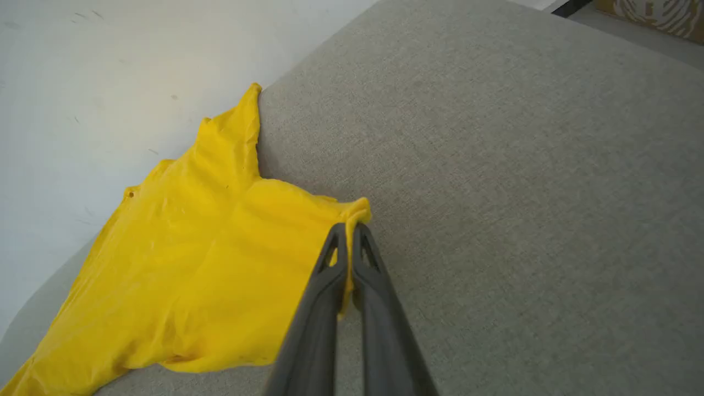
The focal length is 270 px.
### Which object, point (196, 208) or point (615, 279), has more distance to the camera?
point (196, 208)

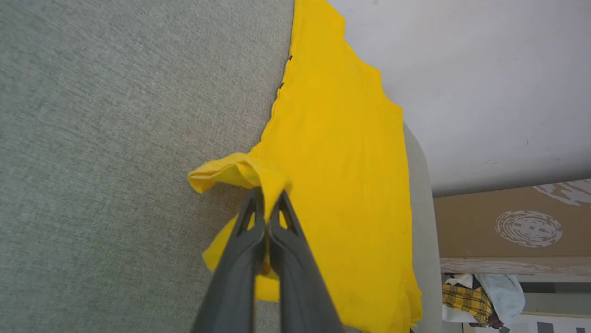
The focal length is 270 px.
### Which object, point (105, 290) or point (512, 147), has more distance to the camera?
point (512, 147)

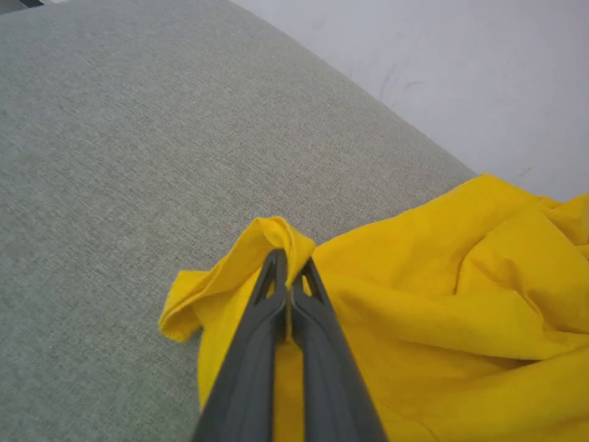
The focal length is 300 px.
### Which object, point (5, 255) or point (463, 371), has more distance to the camera?
point (463, 371)

